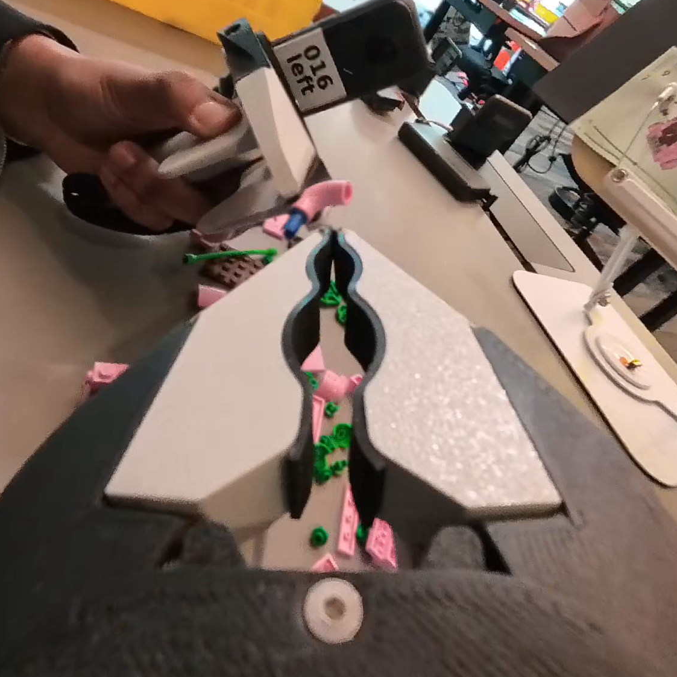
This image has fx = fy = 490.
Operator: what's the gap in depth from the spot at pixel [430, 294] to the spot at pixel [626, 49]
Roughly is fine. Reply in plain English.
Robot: Depth difference is 30 centimetres.
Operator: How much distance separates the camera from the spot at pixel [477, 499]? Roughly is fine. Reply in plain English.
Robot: It's roughly 7 centimetres from the lens.
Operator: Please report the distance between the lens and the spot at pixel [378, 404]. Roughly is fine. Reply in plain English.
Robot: That's 8 centimetres.
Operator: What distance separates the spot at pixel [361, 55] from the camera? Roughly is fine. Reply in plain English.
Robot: 25 centimetres or so.
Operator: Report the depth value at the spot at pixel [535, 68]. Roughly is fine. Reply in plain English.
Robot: Roughly 214 centimetres.
